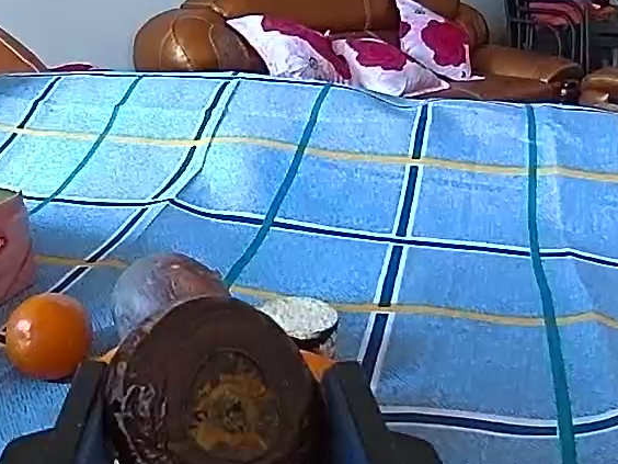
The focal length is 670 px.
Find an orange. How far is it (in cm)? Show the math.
Position in the image: (50, 328)
Opposite edges: (48, 293), (48, 380)
Size in pixels = 380 - 293 = 87 px
True size ≈ 3.4 cm
Depth = focal length × true size / size in pixels = 670 × 3.4 / 87 = 26.2 cm
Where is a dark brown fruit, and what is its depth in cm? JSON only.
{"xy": [215, 402], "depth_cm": 10.2}
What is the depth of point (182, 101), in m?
0.52
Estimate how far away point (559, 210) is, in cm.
37.4
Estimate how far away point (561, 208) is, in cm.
37.4
